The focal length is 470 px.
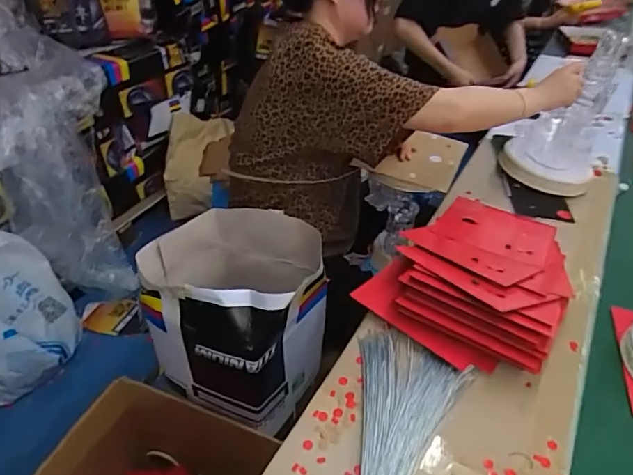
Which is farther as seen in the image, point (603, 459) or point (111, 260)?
point (111, 260)

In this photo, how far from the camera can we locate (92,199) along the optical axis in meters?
1.73

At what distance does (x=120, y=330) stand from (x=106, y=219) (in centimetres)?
44.9

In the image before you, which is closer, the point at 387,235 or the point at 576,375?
the point at 576,375

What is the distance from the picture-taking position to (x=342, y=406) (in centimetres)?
68.3

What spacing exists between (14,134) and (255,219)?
3.253ft

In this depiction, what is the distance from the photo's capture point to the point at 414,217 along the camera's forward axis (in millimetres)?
1199

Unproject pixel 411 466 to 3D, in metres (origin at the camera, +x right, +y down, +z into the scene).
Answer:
(0.121, 0.292, 0.604)

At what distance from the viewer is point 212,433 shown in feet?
3.98

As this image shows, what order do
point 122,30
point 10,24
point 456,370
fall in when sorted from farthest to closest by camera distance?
point 122,30, point 10,24, point 456,370

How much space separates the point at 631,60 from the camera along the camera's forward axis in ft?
5.82

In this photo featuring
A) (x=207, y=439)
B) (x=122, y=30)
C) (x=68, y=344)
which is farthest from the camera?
(x=122, y=30)

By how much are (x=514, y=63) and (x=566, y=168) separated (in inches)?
33.97

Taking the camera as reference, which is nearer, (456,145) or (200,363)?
(200,363)

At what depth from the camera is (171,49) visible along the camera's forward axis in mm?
2008

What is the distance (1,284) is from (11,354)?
0.684 ft

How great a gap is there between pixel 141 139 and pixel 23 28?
56.1 centimetres

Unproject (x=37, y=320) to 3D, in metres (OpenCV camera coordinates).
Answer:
(-0.873, 0.261, 1.486)

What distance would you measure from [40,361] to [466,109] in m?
1.40

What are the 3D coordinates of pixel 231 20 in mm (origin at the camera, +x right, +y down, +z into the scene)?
(-451, -1152, 2517)

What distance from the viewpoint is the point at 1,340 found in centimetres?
138.0

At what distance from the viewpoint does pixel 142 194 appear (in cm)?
217.2

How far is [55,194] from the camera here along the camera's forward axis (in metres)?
1.65
